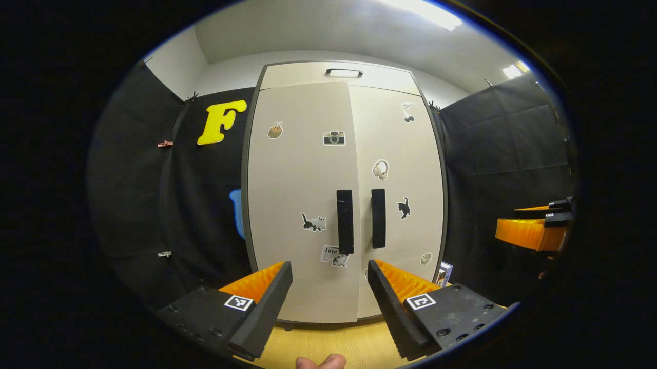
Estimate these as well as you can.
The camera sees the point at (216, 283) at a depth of 64.1 cm.
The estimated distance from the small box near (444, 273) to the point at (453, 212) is 58.5 cm.
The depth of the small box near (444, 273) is 41.5 cm.
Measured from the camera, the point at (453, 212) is 82.3 cm away.
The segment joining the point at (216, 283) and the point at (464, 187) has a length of 168.3 cm.
